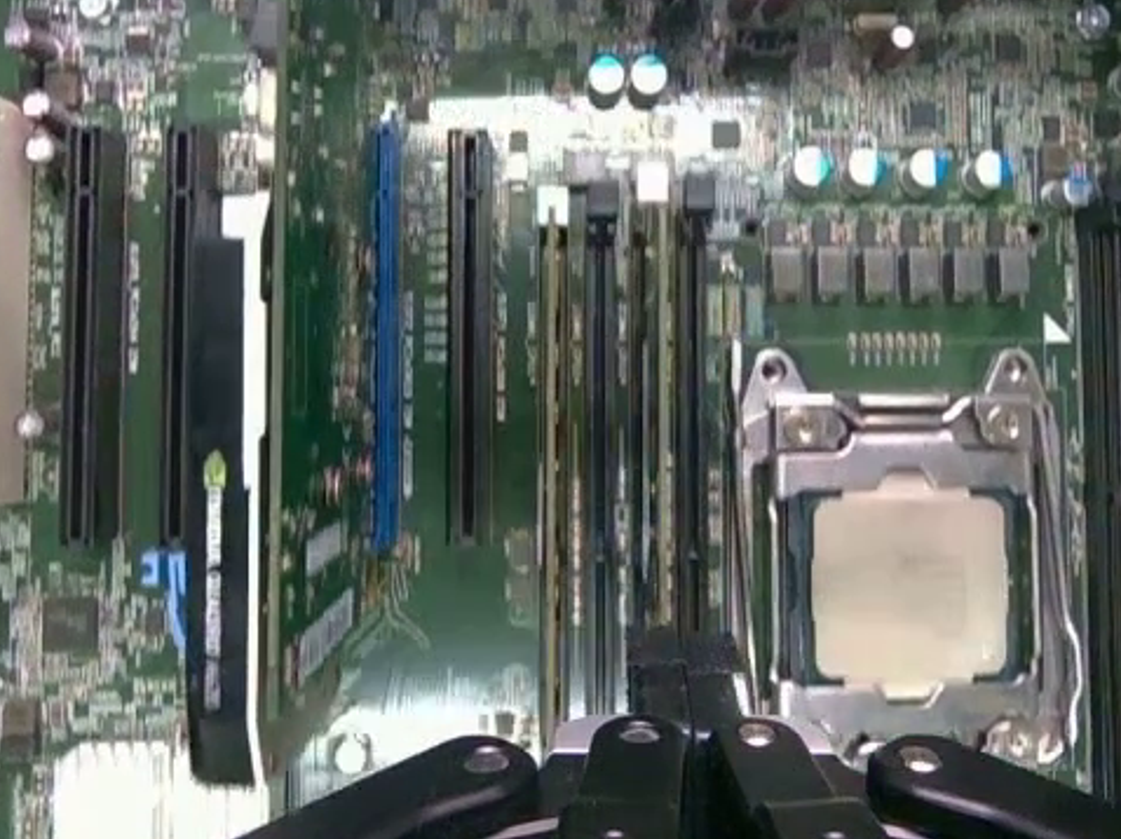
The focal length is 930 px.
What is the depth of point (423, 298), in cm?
20.7
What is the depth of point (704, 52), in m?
0.213
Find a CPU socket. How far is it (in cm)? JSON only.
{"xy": [913, 554], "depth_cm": 20.2}
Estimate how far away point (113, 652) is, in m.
0.200
